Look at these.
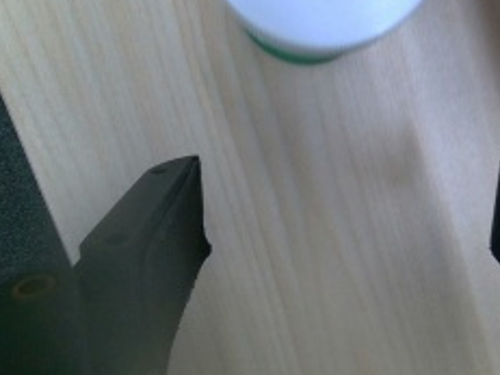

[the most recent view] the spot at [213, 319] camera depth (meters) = 0.147
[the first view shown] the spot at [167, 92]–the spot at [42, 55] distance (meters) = 0.035
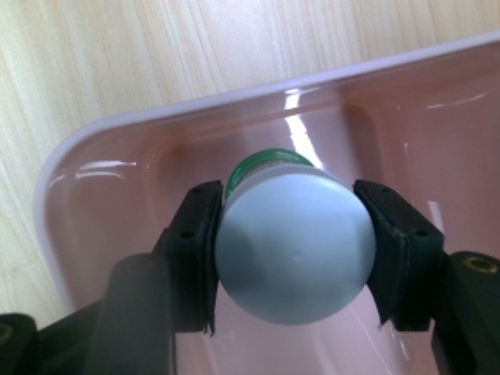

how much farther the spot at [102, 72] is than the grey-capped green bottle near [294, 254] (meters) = 0.126
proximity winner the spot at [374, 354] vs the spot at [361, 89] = spot at [361, 89]
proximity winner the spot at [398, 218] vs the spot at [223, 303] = spot at [398, 218]
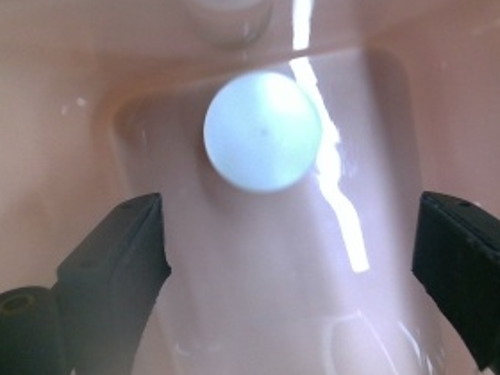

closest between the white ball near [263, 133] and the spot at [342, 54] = white ball near [263, 133]
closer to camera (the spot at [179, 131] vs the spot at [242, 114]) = spot at [242, 114]
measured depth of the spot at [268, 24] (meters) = 0.174
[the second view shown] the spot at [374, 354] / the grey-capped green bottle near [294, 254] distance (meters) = 0.207
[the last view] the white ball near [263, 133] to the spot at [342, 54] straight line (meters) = 0.074
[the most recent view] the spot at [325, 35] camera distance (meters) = 0.180
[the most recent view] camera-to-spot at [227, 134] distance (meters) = 0.135
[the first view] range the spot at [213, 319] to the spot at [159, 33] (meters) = 0.084
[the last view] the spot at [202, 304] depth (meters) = 0.198
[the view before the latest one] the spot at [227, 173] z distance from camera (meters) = 0.219
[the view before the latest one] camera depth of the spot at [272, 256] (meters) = 0.081
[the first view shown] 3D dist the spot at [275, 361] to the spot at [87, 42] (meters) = 0.108
